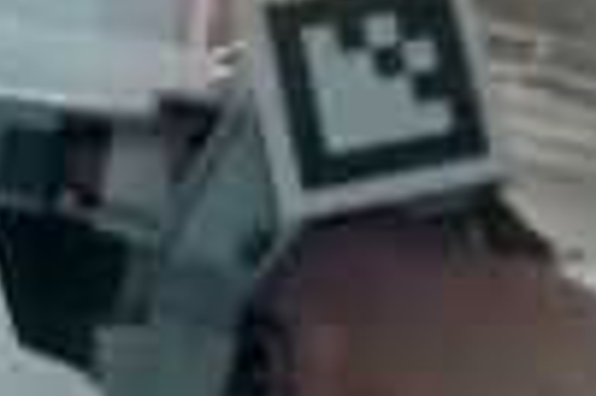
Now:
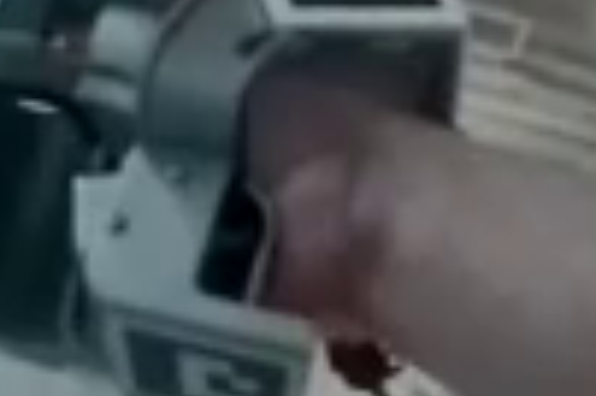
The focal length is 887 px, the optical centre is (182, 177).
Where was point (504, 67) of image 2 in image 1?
[524, 84]
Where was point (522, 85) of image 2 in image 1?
[543, 100]
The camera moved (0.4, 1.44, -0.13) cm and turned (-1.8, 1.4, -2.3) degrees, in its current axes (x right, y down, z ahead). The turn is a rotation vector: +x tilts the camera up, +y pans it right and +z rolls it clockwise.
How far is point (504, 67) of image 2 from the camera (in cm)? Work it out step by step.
In image 1: (524, 84)
Lens distortion: too large to triangulate
Depth by eye ≈ 399.4 cm
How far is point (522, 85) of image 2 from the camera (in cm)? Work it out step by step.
In image 1: (543, 100)
Lens distortion: too large to triangulate
Depth by eye ≈ 399.6 cm
